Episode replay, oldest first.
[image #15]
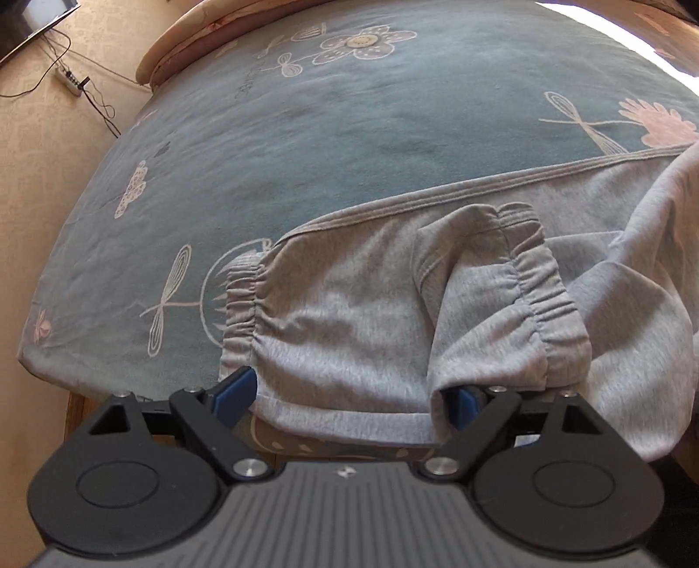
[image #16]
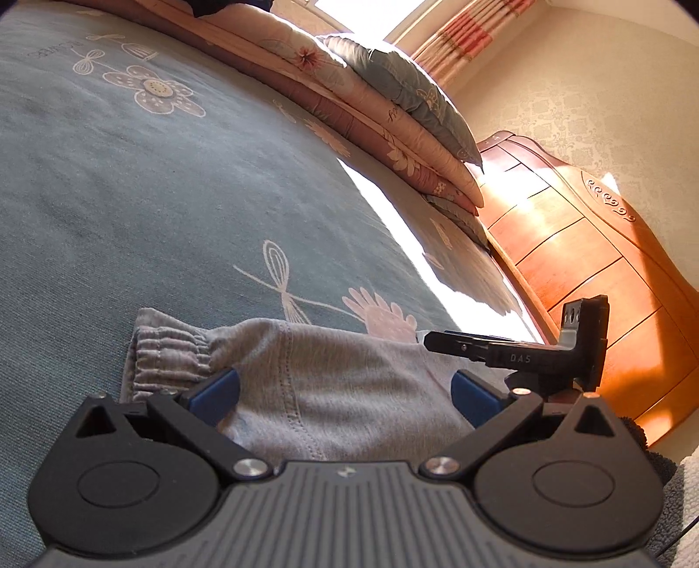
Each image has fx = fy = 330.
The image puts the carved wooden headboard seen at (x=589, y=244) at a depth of 1.01 m.
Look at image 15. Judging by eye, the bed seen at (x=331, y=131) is 0.33 m from the camera.
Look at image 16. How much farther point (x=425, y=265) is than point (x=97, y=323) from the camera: 0.44 m.
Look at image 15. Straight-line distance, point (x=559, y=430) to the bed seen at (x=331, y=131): 0.35 m.
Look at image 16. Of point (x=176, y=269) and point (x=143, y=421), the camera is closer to point (x=143, y=421).
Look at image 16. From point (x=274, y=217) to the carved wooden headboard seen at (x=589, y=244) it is 1.24 m.
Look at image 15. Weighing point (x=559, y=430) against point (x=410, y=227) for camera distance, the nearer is point (x=559, y=430).
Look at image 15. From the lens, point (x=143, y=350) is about 0.29 m away.
